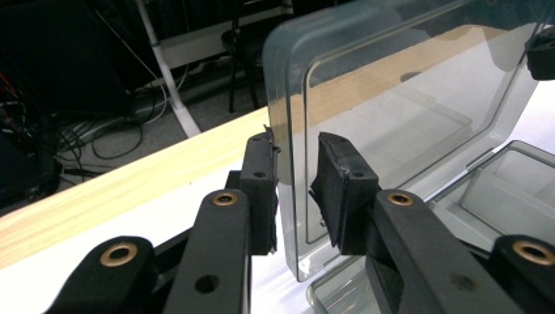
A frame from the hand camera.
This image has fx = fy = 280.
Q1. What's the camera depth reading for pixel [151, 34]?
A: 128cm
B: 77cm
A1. A: 128cm

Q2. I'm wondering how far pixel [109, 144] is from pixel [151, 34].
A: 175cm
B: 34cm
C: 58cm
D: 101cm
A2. C: 58cm

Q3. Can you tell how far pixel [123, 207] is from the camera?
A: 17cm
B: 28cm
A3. B: 28cm

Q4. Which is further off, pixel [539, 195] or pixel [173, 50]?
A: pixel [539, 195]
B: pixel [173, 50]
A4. B: pixel [173, 50]

